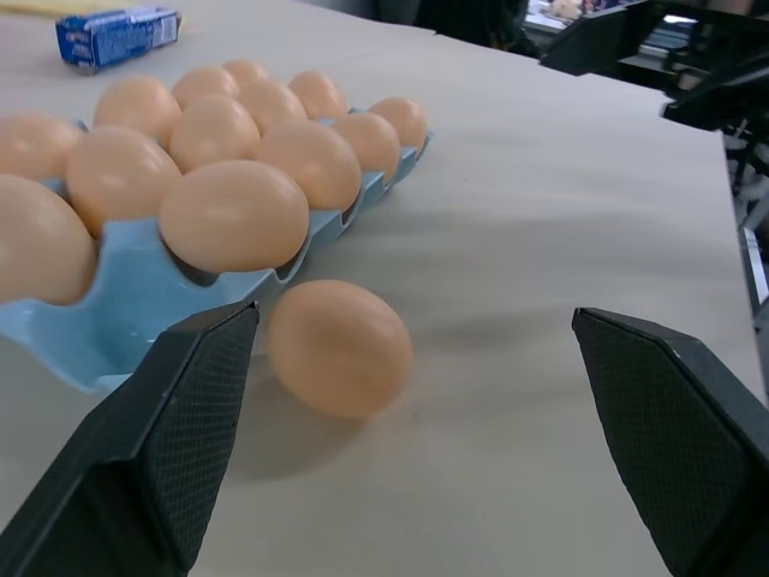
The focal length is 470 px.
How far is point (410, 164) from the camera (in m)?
0.273
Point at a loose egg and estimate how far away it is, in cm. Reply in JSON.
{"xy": [339, 346], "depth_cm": 14.0}
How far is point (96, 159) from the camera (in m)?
0.173
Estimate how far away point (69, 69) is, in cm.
39.7
